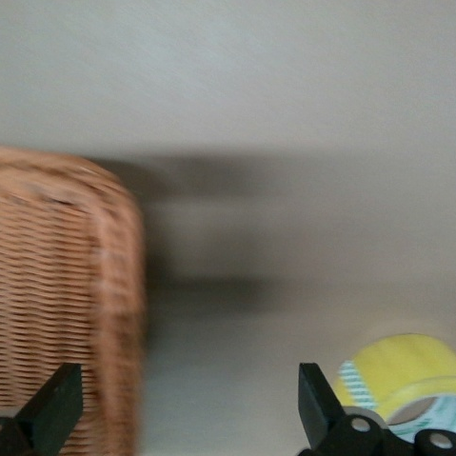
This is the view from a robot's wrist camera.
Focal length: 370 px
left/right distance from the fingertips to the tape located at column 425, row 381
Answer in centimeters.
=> Right: 15.0 cm.
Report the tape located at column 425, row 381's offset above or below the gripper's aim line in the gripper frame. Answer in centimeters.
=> Down: 4.4 cm.
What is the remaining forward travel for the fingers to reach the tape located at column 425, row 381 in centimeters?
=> 7.5 cm.
